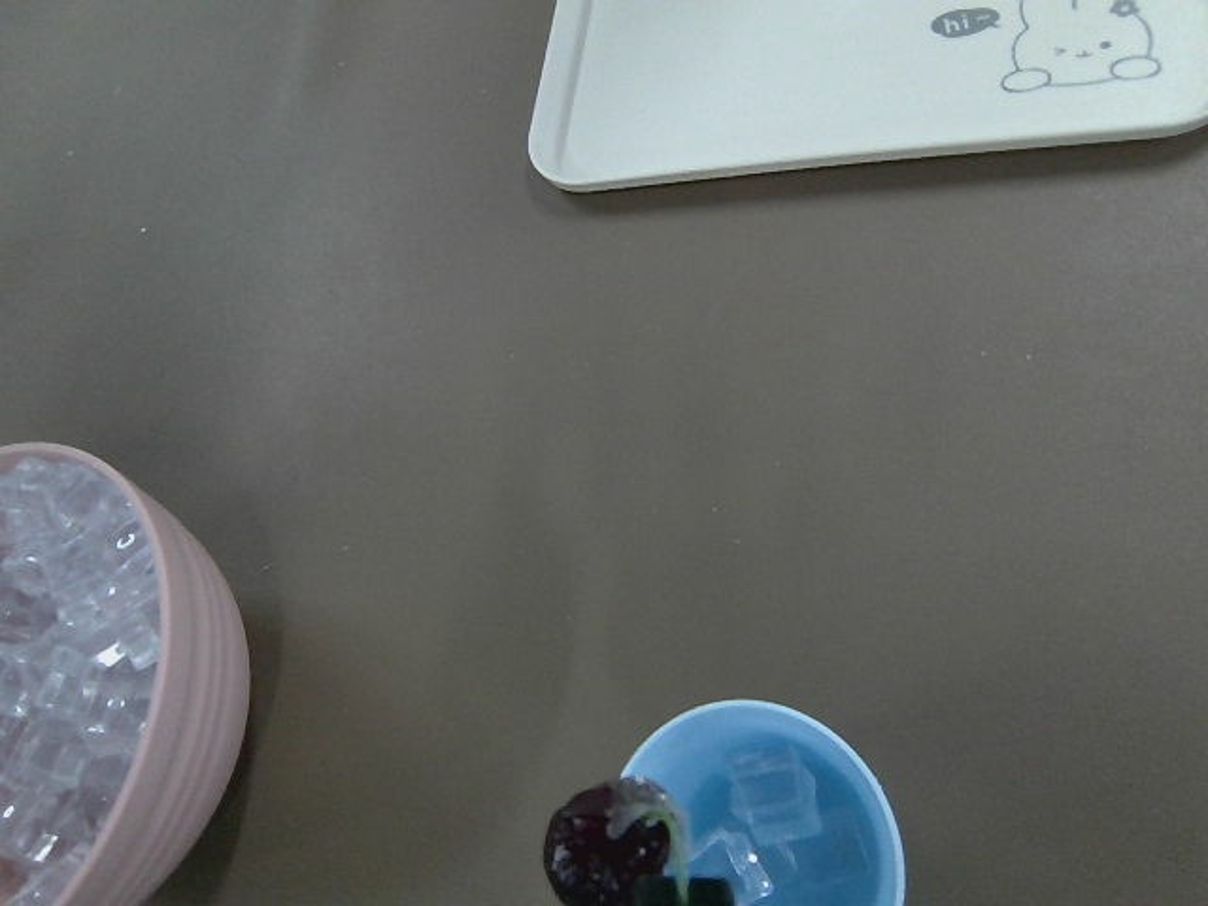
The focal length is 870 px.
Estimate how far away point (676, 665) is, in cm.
32.7
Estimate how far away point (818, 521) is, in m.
0.330
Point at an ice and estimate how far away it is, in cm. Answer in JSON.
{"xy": [774, 791], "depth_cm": 26.7}
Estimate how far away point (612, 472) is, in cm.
36.7
